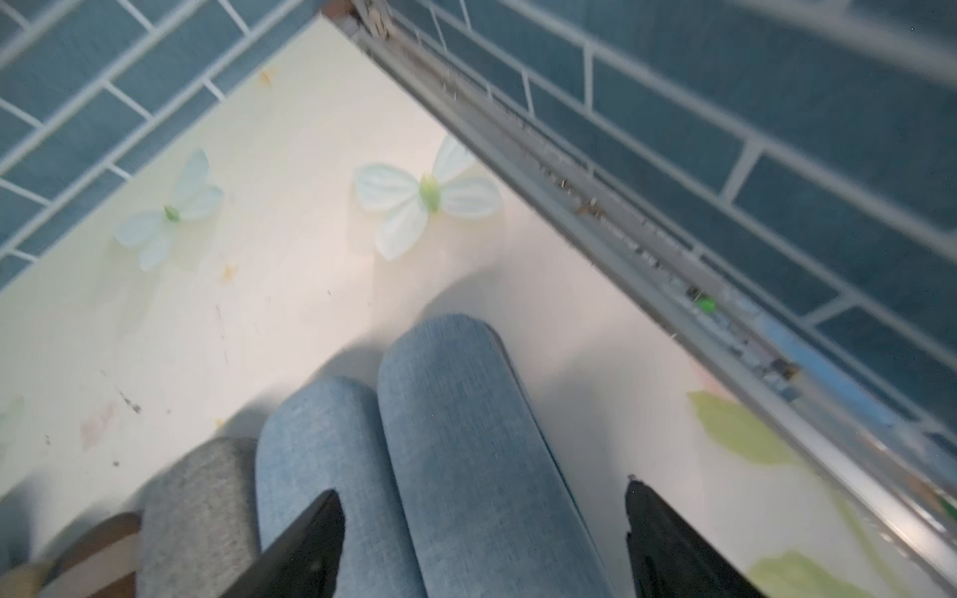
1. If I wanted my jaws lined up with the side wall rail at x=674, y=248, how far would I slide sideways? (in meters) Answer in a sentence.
Seen from the wrist camera, the side wall rail at x=674, y=248 is offset from the fingertips by 0.130 meters right.
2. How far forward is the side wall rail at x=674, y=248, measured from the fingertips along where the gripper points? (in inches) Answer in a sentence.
Moving straight along its axis, the tool tip reaches the level of the side wall rail at x=674, y=248 after 6.2 inches.
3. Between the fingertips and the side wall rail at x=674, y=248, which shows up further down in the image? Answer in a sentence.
In the image, the fingertips appear further down.
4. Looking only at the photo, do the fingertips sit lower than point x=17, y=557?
No.
